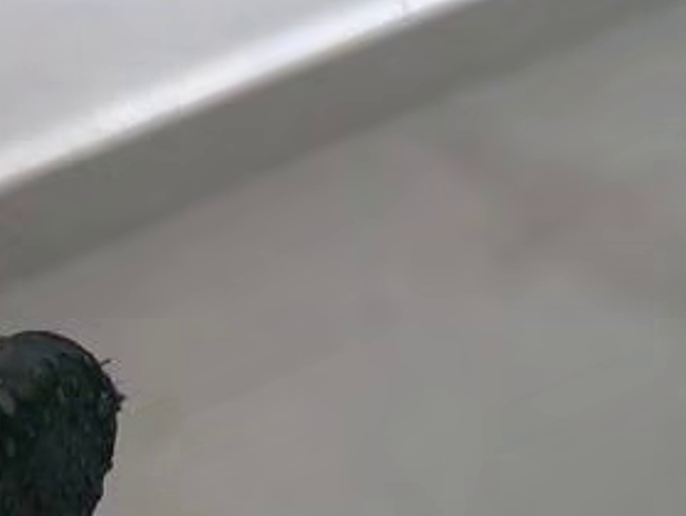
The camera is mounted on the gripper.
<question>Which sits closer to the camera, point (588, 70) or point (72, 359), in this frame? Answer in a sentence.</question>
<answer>Out of point (588, 70) and point (72, 359), closest to the camera is point (72, 359).</answer>
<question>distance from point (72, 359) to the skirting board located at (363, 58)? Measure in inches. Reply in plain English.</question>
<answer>Straight-line distance, point (72, 359) to the skirting board located at (363, 58): 25.7 inches.</answer>
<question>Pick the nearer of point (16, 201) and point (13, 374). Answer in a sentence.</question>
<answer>Of the two, point (16, 201) and point (13, 374), the one nearest the camera is point (13, 374).</answer>
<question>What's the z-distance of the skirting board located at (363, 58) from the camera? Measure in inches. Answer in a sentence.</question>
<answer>In this image, the depth of the skirting board located at (363, 58) is roughly 28.5 inches.</answer>
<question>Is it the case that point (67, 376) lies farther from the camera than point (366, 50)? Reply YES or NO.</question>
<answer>NO</answer>
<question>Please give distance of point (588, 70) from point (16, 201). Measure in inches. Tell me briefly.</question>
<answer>Straight-line distance, point (588, 70) to point (16, 201): 17.1 inches.</answer>
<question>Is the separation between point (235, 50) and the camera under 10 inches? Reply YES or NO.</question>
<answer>NO</answer>
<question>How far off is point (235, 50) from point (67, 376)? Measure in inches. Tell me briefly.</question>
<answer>Straight-line distance, point (67, 376) to point (235, 50): 23.1 inches.</answer>
